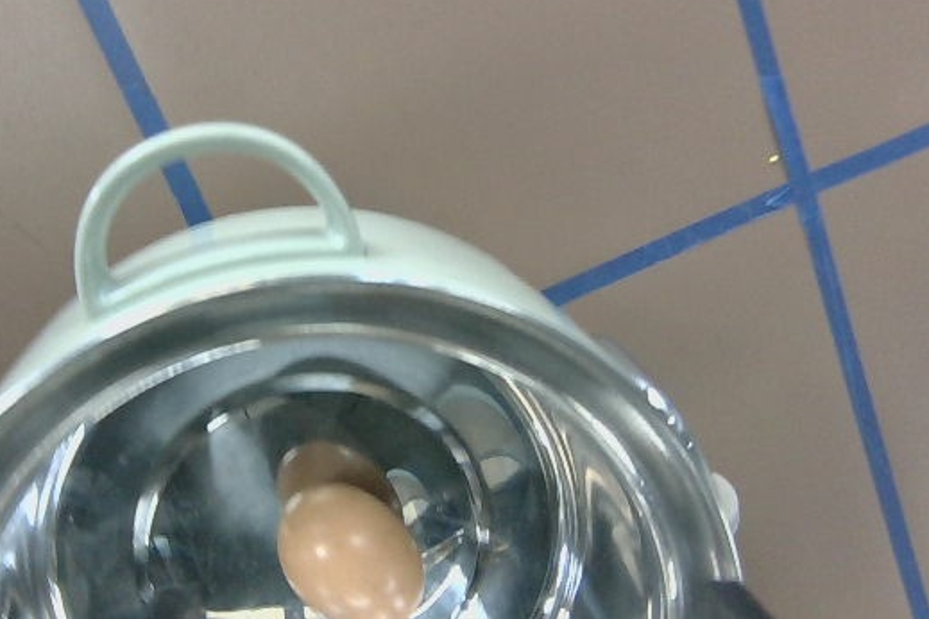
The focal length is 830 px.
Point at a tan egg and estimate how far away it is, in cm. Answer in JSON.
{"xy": [348, 553], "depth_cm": 26.4}
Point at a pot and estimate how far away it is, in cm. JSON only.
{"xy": [110, 474], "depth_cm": 29.0}
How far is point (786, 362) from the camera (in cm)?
36.4
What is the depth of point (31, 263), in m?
0.314
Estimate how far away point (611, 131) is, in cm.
33.2
